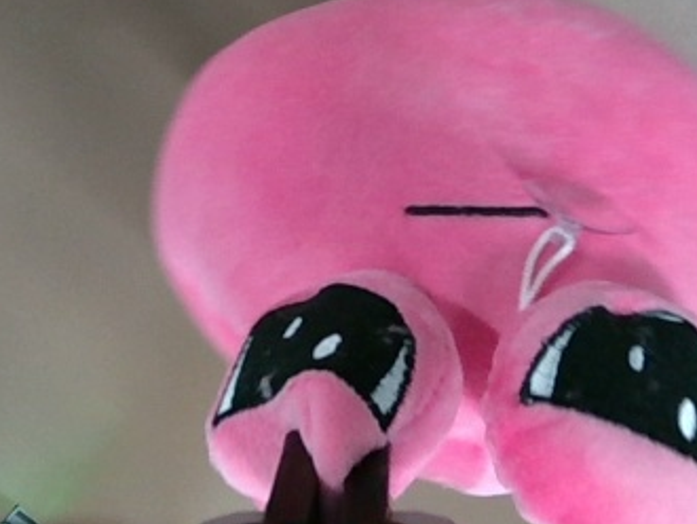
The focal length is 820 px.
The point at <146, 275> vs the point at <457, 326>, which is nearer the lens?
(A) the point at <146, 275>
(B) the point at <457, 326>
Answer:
(B)
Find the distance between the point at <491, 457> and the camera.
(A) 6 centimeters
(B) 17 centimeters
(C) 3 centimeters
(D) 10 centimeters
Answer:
(B)
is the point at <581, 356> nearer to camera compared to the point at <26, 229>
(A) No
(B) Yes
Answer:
(B)
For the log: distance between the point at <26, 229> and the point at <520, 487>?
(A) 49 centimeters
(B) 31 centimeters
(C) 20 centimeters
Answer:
(A)
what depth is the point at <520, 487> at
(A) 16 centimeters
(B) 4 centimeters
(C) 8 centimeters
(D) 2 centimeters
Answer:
(A)
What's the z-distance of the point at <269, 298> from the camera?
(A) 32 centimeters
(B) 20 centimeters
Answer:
(A)
